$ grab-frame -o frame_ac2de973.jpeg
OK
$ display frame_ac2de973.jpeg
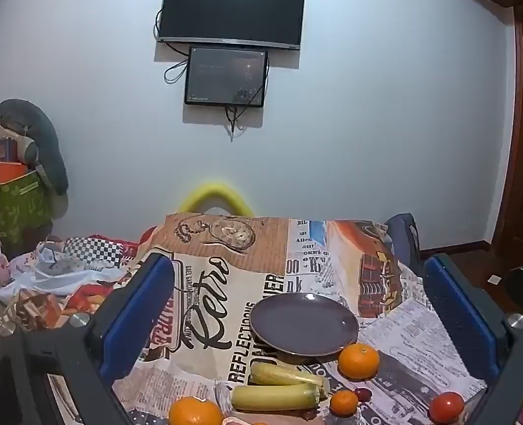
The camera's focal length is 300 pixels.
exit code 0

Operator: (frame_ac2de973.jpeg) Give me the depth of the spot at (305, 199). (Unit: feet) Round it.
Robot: approximately 5 ft
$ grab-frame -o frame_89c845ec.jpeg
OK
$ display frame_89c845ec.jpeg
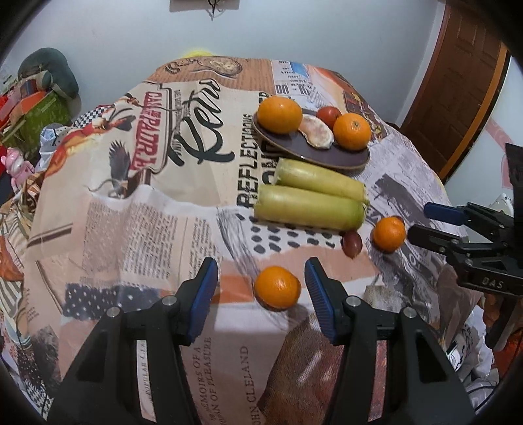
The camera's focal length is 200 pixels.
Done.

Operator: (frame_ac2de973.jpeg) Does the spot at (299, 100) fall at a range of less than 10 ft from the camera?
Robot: yes
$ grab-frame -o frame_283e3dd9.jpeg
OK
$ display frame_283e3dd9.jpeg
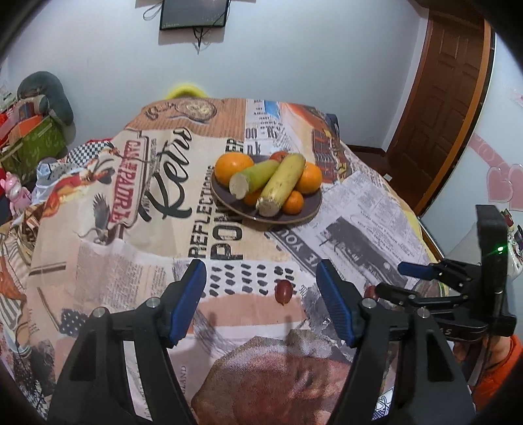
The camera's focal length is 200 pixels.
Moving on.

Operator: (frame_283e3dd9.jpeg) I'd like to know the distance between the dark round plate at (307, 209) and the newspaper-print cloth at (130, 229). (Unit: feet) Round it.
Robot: approximately 1 ft
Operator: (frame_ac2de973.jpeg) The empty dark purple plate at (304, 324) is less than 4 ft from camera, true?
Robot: yes
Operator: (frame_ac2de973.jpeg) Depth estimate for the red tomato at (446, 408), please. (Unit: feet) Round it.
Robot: approximately 1 ft
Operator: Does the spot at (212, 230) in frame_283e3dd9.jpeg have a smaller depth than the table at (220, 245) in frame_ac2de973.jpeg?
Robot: yes
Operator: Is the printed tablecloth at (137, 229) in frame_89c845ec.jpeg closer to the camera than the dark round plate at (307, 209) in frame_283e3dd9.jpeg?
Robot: yes
